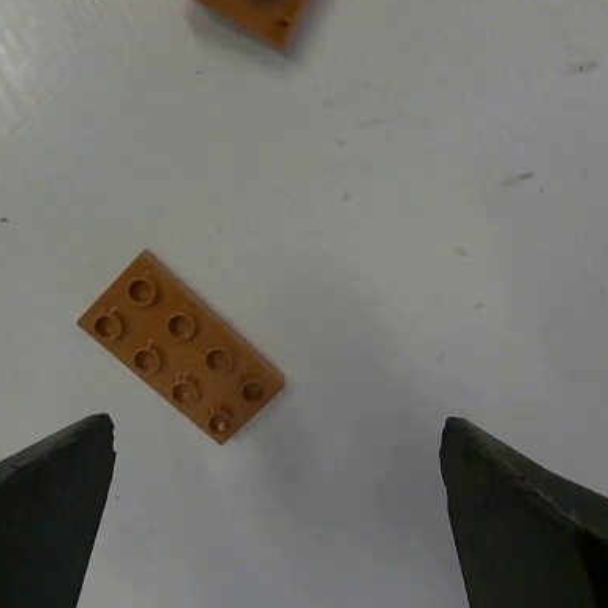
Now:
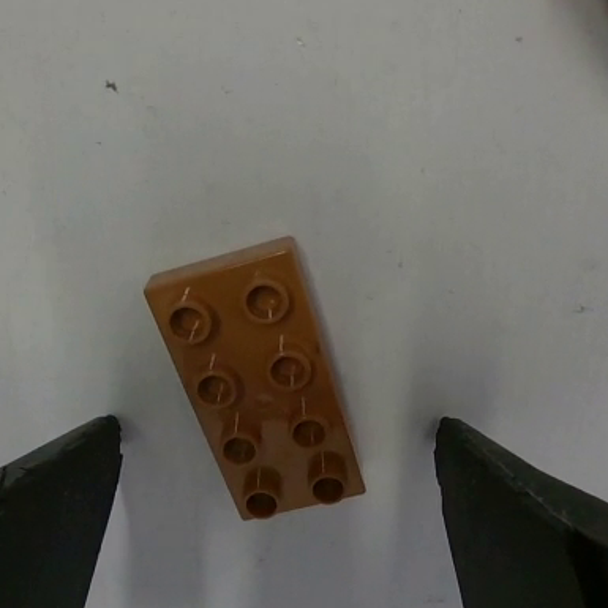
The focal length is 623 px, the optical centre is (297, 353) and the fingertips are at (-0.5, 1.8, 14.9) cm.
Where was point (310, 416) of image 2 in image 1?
[213, 348]
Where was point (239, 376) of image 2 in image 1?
[154, 345]
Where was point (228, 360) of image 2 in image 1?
[142, 339]
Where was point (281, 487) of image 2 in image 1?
[231, 410]
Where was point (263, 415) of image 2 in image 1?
[188, 364]
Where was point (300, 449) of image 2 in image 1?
[226, 378]
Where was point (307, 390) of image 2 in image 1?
[200, 334]
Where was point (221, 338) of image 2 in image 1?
[131, 326]
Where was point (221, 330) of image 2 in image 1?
[128, 321]
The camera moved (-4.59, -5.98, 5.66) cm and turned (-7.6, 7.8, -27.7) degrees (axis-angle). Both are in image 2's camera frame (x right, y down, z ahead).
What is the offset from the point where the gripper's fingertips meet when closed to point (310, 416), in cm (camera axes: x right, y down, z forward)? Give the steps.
In image 1: (213, 348)
Lens distortion: small
With the camera's turn undone = (213, 348) rotated by (7.6, -7.8, 27.7) degrees = (159, 206)
Shift in y = 206 - 416 = -210 px
Pixels from centre = 206 - 353 = -147 px
Depth = (focal length · move down - pixels from centre · move ahead) / shift = (623 · (-5.98) - (-147) · 5.66) / (-210) = (-3725.54 - (-832.02)) / (-210) = -2893.52 / (-210) = 13.8 cm
Right of the camera = (x - centre x) · depth / focal length = (310 - 297) · 13.8 / 623 = 0.3 cm
Down from the camera = (y - centre y) · depth / focal length = (416 - 353) · 13.8 / 623 = 1.4 cm
From the fingertips = (right, down, depth) - fingertips = (0.3, 1.4, 13.8) - (-0.5, 1.8, 14.9) = (0.8, -0.4, -1.1) cm
Would the fingertips close on that exact spot? maybe
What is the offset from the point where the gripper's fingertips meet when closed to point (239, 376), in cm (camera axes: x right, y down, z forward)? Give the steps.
In image 1: (154, 345)
Lens distortion: small
With the camera's turn undone = (154, 345) rotated by (7.6, -7.8, 27.7) degrees = (103, 172)
Shift in y = 172 - 376 = -204 px
Pixels from centre = 172 - 353 = -181 px
Depth = (focal length · move down - pixels from centre · move ahead) / shift = (623 · (-5.98) - (-181) · 5.66) / (-204) = (-3725.54 - (-1024.46)) / (-204) = -2701.08 / (-204) = 13.2 cm
Right of the camera = (x - centre x) · depth / focal length = (239 - 297) · 13.2 / 623 = -1.2 cm
Down from the camera = (y - centre y) · depth / focal length = (376 - 353) · 13.2 / 623 = 0.5 cm
From the fingertips = (right, down, depth) - fingertips = (-1.2, 0.5, 13.2) - (-0.5, 1.8, 14.9) = (-0.7, -1.3, -1.7) cm
Would the fingertips close on that exact spot? no
